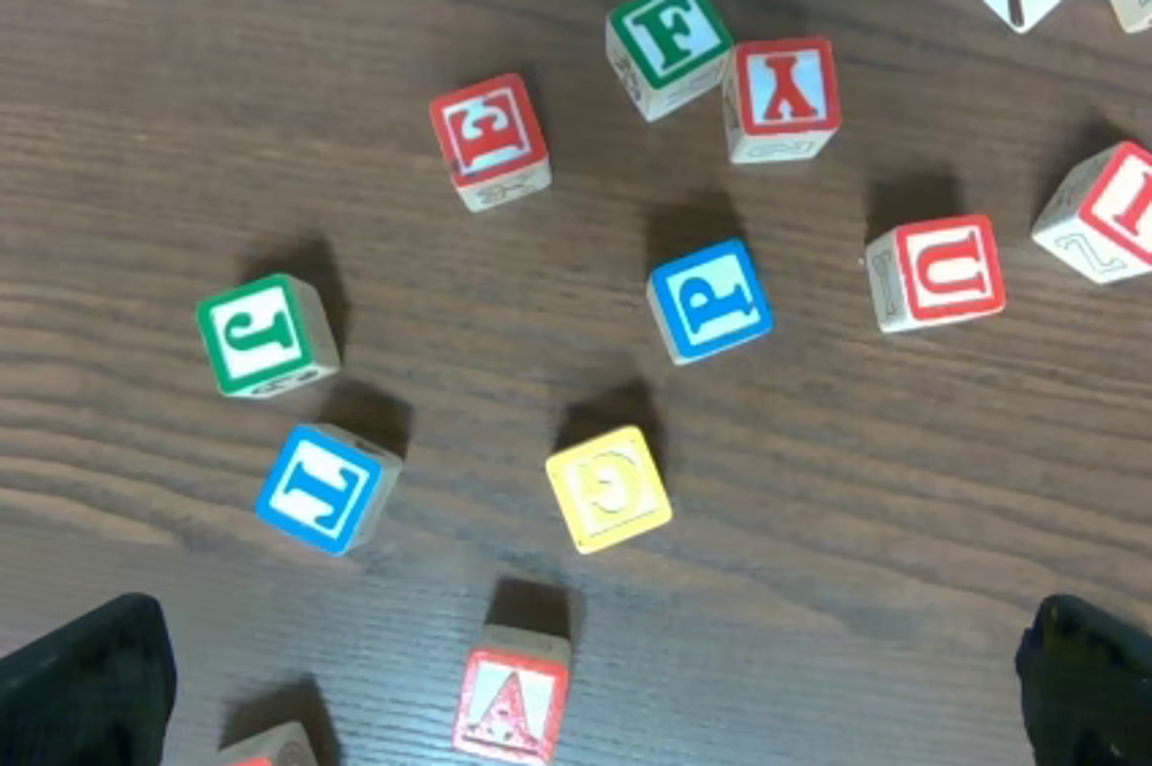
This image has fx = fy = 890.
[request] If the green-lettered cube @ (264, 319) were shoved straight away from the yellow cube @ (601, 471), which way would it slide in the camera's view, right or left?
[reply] left
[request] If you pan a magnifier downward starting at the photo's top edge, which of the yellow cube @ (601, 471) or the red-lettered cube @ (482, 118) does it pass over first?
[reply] the red-lettered cube
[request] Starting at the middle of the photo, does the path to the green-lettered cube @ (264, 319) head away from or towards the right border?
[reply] away from
